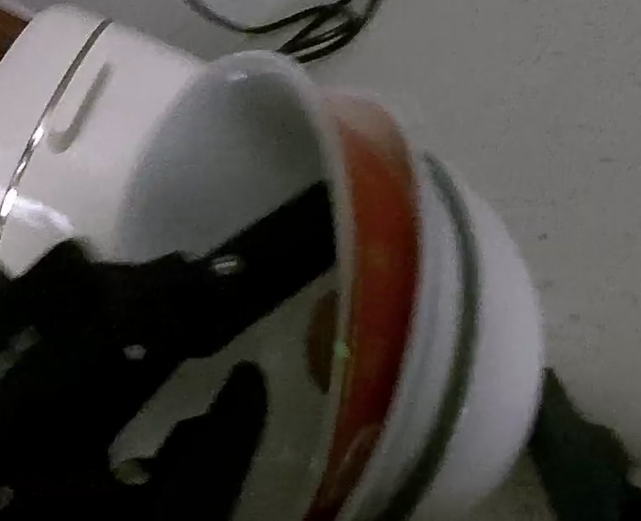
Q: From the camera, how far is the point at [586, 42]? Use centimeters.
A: Around 17.2 cm
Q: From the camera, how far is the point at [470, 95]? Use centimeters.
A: Around 22.5 cm
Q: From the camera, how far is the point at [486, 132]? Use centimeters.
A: Around 20.4 cm
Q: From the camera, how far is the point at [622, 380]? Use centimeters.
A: Around 11.4 cm
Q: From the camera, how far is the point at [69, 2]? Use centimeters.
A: Around 42.0 cm
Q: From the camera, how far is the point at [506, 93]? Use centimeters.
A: Around 20.4 cm
